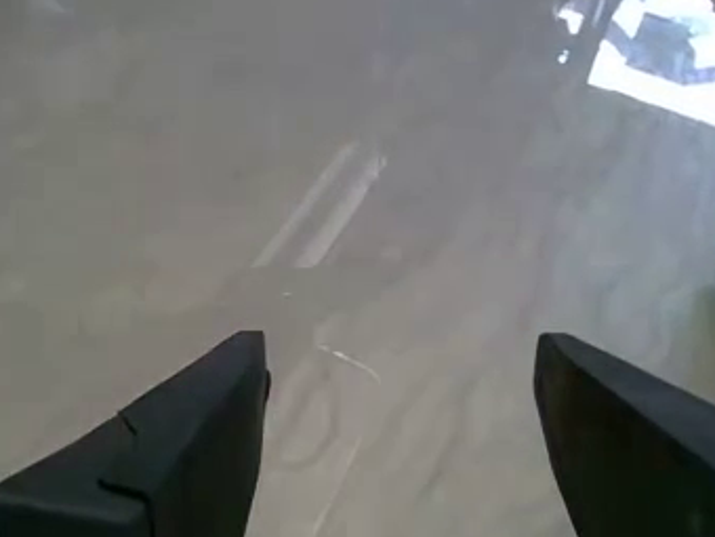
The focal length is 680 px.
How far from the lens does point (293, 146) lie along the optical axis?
21.6 centimetres

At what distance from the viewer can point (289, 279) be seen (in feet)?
0.580

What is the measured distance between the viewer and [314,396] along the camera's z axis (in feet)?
0.505

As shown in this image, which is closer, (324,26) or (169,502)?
(169,502)

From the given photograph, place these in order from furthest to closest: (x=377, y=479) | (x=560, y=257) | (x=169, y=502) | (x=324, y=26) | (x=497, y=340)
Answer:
(x=324, y=26) → (x=560, y=257) → (x=497, y=340) → (x=377, y=479) → (x=169, y=502)

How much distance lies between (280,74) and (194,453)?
19.3 centimetres

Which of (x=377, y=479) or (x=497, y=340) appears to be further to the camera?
(x=497, y=340)

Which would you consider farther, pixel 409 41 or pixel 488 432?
pixel 409 41

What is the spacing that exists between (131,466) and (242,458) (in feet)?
0.095

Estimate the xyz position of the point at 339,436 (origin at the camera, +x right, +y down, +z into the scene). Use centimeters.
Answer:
(-0.4, 3.6, 14.8)

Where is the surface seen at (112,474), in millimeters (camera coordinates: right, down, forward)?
(-23, 19, 63)

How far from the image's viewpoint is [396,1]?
0.979 ft

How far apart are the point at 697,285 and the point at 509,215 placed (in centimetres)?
5.6

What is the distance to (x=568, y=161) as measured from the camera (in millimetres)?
235

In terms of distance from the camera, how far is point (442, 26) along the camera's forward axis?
289mm

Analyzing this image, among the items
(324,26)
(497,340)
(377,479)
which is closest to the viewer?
(377,479)

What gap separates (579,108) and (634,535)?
0.685 ft

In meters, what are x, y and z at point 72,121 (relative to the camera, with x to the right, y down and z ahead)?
(-0.089, -0.046, 0.207)

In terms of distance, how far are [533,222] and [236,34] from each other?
134 mm

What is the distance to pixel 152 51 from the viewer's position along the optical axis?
24.1cm

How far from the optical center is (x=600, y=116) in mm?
258

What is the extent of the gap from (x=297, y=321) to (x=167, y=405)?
0.294ft

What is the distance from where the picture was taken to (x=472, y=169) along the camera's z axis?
0.222 metres
